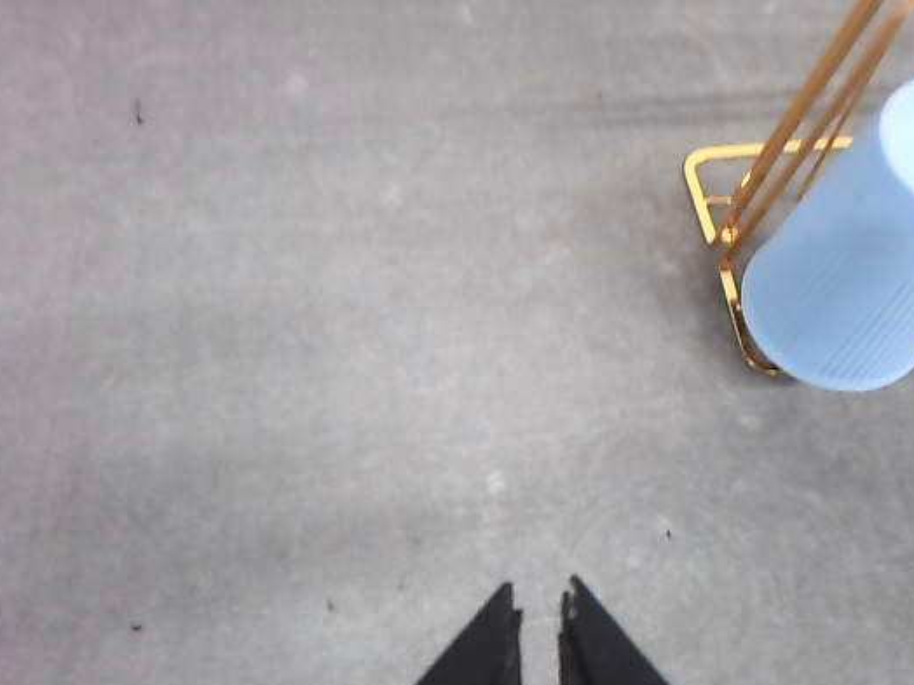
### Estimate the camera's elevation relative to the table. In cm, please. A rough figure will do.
34 cm

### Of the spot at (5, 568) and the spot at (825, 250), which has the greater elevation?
the spot at (825, 250)

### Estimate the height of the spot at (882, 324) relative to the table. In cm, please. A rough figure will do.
9 cm

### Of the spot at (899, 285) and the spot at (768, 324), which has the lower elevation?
the spot at (768, 324)

